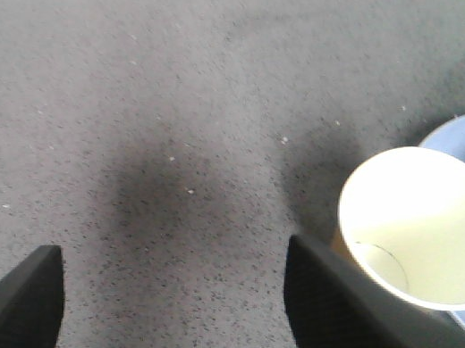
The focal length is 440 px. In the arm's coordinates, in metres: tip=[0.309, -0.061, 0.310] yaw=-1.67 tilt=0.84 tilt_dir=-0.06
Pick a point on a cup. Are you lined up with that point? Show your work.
Cup: pixel (403, 203)
Spot straight below the gripper: (179, 339)
Error right in the picture ≈ 0.149 m
Error up in the picture ≈ 0.078 m
Picture right, in the arm's axes = (cos(yaw), sin(yaw)) = (cos(-1.67), sin(-1.67)) = (-0.099, -0.995)
Picture up, in the arm's axes = (-sin(yaw), cos(yaw)) = (0.995, -0.099)
Move = error right * picture right + error up * picture up = 0.149 * (-0.099, -0.995) + 0.078 * (0.995, -0.099) = (0.063, -0.156) m
Goal = tip + move = (0.309, -0.061) + (0.063, -0.156) = (0.372, -0.217) m
Length of the move = sqrt(0.063^2 + (-0.156)^2) = 0.168 m
Lined up (within 0.02 m)? 0.168 >= 0.02, so no
